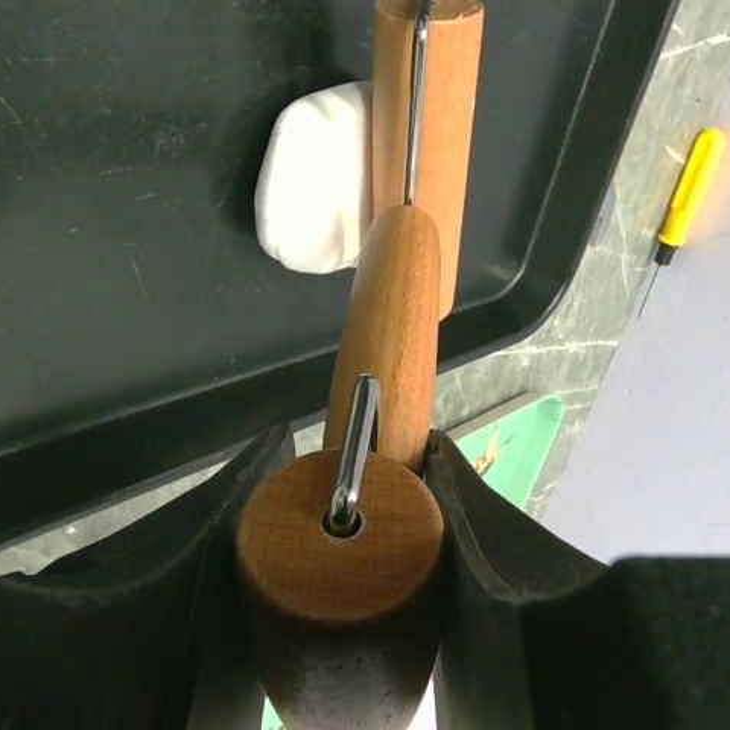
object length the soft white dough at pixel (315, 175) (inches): 2
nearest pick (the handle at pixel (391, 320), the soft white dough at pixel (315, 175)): handle
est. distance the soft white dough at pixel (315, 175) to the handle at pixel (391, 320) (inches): 3
